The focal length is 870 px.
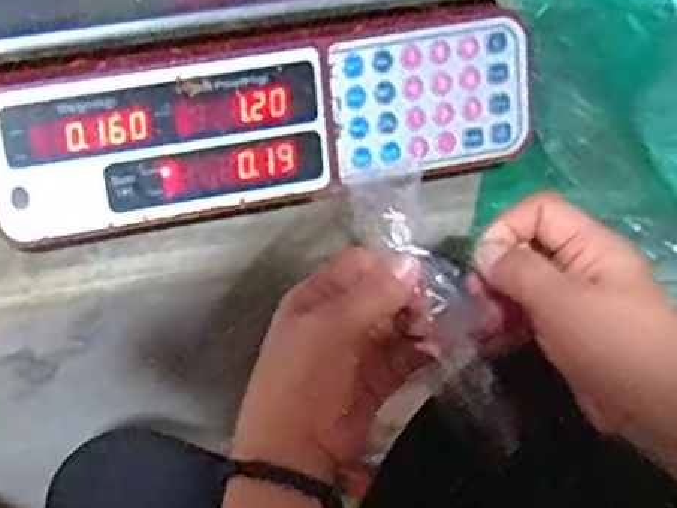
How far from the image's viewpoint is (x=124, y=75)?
521mm

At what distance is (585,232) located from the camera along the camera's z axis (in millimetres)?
430

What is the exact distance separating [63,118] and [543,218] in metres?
0.265

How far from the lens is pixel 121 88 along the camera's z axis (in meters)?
0.517

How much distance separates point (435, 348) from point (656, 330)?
91mm

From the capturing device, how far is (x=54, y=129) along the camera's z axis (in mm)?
502

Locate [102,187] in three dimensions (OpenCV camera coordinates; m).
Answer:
(-0.140, -0.040, 0.515)

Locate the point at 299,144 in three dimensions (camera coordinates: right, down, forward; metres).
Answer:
(-0.027, -0.066, 0.565)

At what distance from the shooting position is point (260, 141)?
557 mm

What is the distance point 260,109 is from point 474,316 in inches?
7.62

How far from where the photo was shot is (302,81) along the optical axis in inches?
22.05

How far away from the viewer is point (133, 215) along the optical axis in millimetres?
524

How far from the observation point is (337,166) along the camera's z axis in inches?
22.61

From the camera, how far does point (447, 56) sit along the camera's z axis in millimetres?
599

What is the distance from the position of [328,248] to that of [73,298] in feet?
0.552

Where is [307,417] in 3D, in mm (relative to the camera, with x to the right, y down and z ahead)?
(-15, 77, 410)
